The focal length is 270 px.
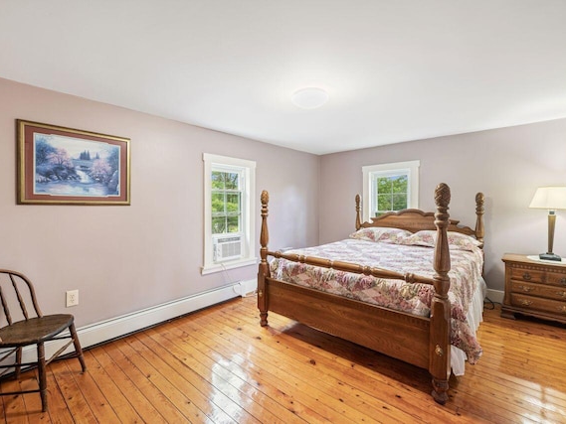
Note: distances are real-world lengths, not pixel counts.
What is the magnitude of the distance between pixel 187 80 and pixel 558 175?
156 inches

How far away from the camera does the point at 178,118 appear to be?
9.59ft

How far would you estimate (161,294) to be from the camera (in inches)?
114

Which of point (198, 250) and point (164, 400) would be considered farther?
point (198, 250)

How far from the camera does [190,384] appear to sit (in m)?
1.89

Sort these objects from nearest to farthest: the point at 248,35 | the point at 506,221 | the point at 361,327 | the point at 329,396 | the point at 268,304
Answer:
the point at 248,35, the point at 329,396, the point at 361,327, the point at 268,304, the point at 506,221

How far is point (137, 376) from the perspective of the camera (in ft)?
6.47

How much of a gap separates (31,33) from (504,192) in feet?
15.1

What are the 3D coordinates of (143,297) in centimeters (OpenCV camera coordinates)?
(-144, 88, 274)

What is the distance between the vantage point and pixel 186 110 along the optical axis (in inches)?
106

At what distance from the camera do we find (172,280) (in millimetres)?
2981

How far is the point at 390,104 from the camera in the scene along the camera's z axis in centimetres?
260

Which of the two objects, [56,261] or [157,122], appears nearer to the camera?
[56,261]

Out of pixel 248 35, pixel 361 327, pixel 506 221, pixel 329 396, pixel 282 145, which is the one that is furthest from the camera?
pixel 282 145

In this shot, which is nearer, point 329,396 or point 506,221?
point 329,396

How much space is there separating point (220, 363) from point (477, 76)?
2.95m

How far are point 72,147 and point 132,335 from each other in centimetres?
183

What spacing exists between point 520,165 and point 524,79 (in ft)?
5.28

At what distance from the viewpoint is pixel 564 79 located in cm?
211

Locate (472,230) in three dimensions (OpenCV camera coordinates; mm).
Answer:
(2416, 240, 3522)

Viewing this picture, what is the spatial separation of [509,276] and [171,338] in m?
3.61

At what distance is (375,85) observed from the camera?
219 cm

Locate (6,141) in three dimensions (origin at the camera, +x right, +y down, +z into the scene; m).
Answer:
(-2.07, -0.53, 1.96)
